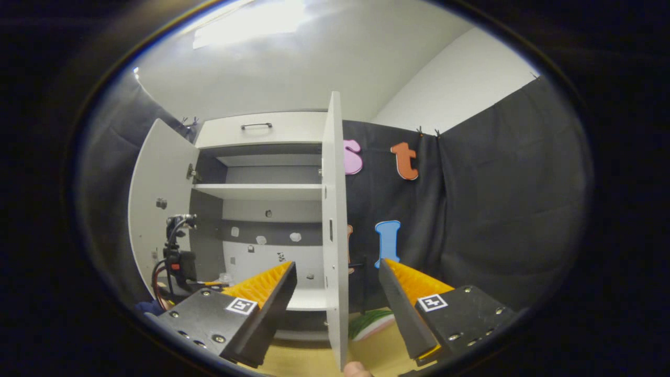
The image puts the spot at x=197, y=167 at a depth of 43.9 centimeters.
The spot at x=311, y=226 has a depth from the camera of 76.1 centimeters.
In this image, the depth of the spot at x=257, y=195 is roughly 59.4 centimeters.
